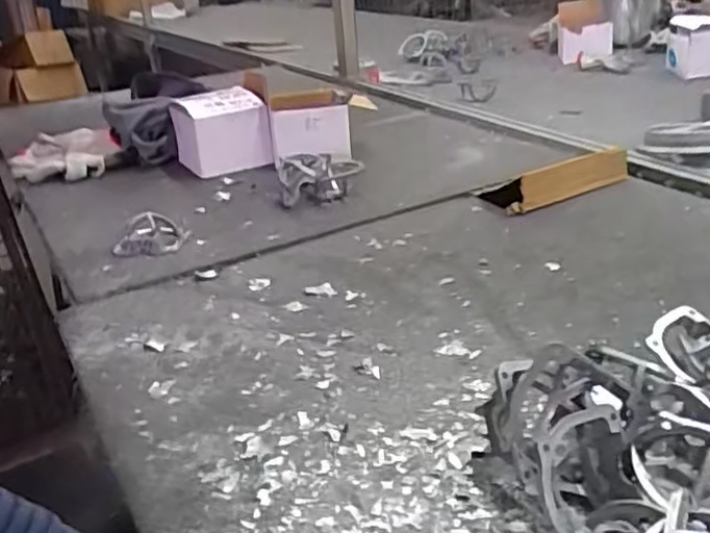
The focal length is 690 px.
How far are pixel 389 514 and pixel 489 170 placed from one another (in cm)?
82.9

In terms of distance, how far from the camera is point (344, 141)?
1238 millimetres

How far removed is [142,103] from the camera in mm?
1244

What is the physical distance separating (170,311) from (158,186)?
43.1cm

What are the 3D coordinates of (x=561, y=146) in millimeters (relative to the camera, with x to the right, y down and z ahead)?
(365, -212, 1227)

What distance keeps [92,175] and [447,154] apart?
62.2 centimetres

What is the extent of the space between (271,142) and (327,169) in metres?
0.24

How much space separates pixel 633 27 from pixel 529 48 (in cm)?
33.7

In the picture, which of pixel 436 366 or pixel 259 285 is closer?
pixel 436 366

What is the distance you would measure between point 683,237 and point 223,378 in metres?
0.58

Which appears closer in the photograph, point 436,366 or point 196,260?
point 436,366

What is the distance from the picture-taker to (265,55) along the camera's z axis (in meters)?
2.29

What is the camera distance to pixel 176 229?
0.93m

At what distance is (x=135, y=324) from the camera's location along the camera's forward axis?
0.74m

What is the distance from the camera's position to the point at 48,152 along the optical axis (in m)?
1.27

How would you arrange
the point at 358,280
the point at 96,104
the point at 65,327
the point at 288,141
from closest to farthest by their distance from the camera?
the point at 65,327 < the point at 358,280 < the point at 288,141 < the point at 96,104

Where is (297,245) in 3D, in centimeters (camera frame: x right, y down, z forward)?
(-7.6, -2.8, 91.3)

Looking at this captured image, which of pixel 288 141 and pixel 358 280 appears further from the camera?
pixel 288 141

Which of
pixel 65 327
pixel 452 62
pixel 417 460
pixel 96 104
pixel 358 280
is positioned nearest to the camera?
pixel 417 460

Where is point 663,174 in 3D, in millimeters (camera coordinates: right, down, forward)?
(465, -139, 1046)

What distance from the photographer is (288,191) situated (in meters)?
1.04

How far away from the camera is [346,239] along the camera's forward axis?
0.93 m

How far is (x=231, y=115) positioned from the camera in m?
1.21
